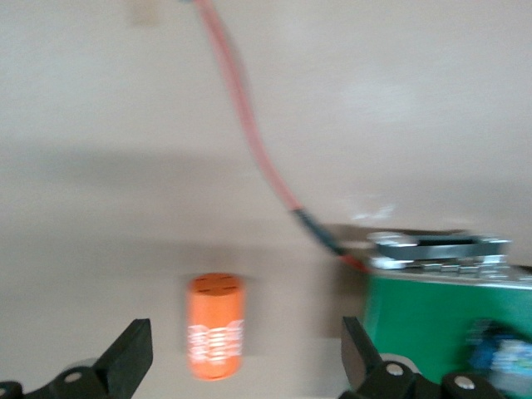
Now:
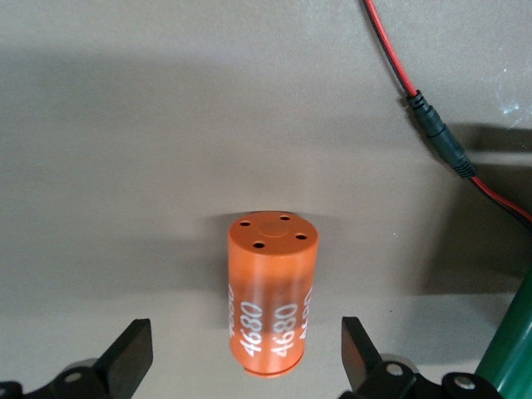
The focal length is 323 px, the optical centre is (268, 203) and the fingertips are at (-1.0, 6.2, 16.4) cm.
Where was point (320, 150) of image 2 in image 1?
[248, 237]
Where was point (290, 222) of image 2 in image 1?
[230, 279]
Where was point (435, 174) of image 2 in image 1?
[321, 254]
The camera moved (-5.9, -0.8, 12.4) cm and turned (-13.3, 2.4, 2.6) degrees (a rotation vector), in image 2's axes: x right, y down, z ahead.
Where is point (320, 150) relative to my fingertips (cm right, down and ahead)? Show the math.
Match in image 1: (248, 237)
Lens distortion: small
Without the rotation = (248, 237) rotated by (13.3, -2.4, -2.6) degrees = (234, 163)
Shift in x = 234 − 320 = -86 px
Pixels from centre = 234 − 268 = -34 px
Depth = (focal length × move right − pixels from centre × move ahead) ÷ shift = (323 × (-5.9) − (-34) × 12.4) ÷ (-86) = (-1905.7 − (-421.6)) ÷ (-86) = -1484.1 ÷ (-86) = 17.3 cm
Right of the camera = (x − centre x) × depth ÷ focal length = (320 − 268) × 17.3 ÷ 323 = 2.8 cm
Down from the camera = (y − centre y) × depth ÷ focal length = (150 − 203) × 17.3 ÷ 323 = -2.8 cm
From the fingertips = (right, down, depth) − fingertips = (2.8, -2.8, 17.3) − (-1.0, 6.2, 16.4) = (3.8, -9.0, 0.9) cm
If I closed now, would that point be between the fingertips? no
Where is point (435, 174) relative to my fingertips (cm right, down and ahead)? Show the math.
Match in image 1: (321, 254)
Lens distortion: small
Without the rotation = (321, 254) rotated by (13.3, -2.4, -2.6) degrees = (307, 176)
Shift in x = 307 − 435 = -128 px
Pixels from centre = 307 − 268 = 39 px
Depth = (focal length × move right − pixels from centre × move ahead) ÷ shift = (323 × (-5.9) − 39 × 12.4) ÷ (-128) = (-1905.7 − 483.6) ÷ (-128) = -2389.3 ÷ (-128) = 18.7 cm
Right of the camera ≈ 9.8 cm
Down from the camera ≈ -1.6 cm
From the fingertips = (right, down, depth) − fingertips = (9.8, -1.6, 18.7) − (-1.0, 6.2, 16.4) = (10.8, -7.8, 2.3) cm
If I closed now, would that point be between the fingertips? no
